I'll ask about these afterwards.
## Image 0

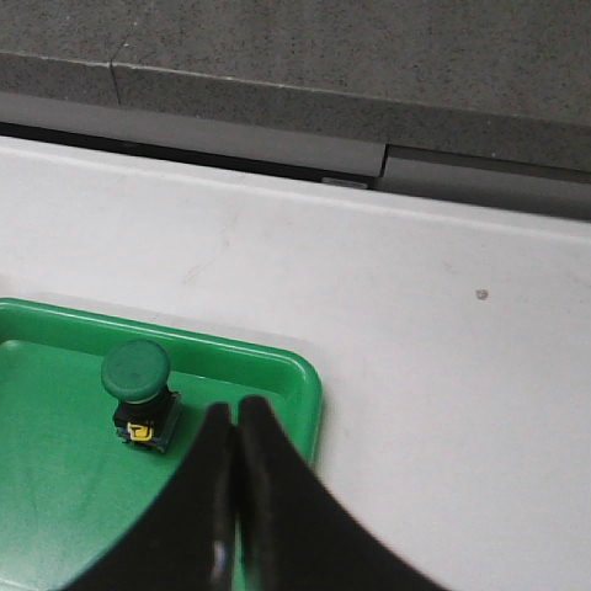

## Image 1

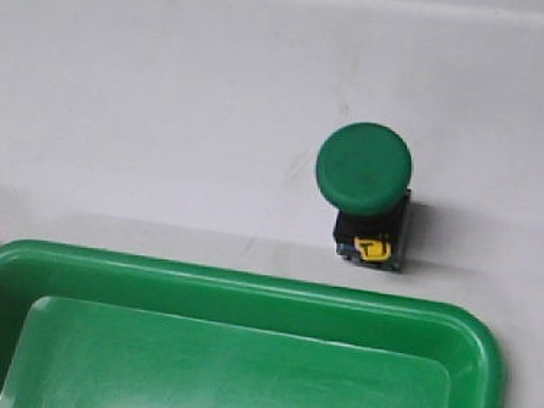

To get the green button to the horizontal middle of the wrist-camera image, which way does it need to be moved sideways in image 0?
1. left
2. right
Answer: 2
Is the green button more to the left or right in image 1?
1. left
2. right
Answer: 2
